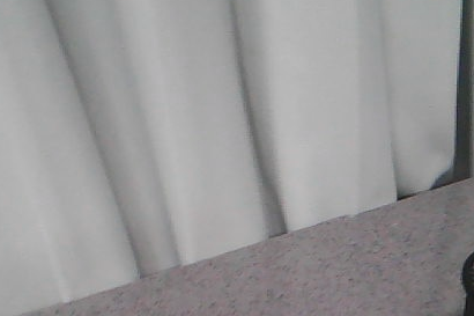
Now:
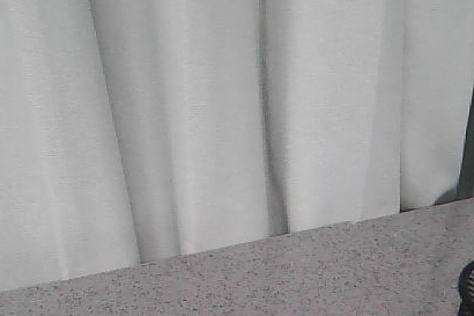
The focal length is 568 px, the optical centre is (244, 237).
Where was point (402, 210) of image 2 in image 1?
[400, 197]
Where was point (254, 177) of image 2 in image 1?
[248, 180]
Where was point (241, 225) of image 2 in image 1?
[238, 228]
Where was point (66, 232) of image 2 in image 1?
[63, 253]
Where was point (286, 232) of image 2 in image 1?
[284, 231]
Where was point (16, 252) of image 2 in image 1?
[15, 278]
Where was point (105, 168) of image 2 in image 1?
[96, 186]
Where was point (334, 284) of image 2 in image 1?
[338, 281]
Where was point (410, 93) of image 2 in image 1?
[398, 79]
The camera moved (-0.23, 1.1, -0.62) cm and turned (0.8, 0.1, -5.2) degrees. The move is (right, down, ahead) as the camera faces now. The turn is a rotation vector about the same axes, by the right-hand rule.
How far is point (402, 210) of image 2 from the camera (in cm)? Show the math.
In image 1: (400, 197)
Lens distortion: small
Corrected for the turn = (400, 197) rotated by (-0.8, -0.1, 5.2) degrees = (401, 219)
Disparity in y = 219 - 210 = 9 px, too small to triangulate
Depth: about 66.5 cm
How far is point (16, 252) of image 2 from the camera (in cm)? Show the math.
In image 1: (15, 278)
Lens distortion: small
Corrected for the turn = (15, 278) rotated by (-0.8, -0.1, 5.2) degrees = (11, 265)
Disparity in y = 265 - 252 = 13 px
Pixels from centre = 265 - 237 = 28 px
Depth = (focal length * move down - pixels from centre * move ahead) / disparity = (568 * 1.1 - 28 * (-0.62)) / 13 = (624.8 - (-17.36)) / 13 = 642.16 / 13 = 49.4 cm
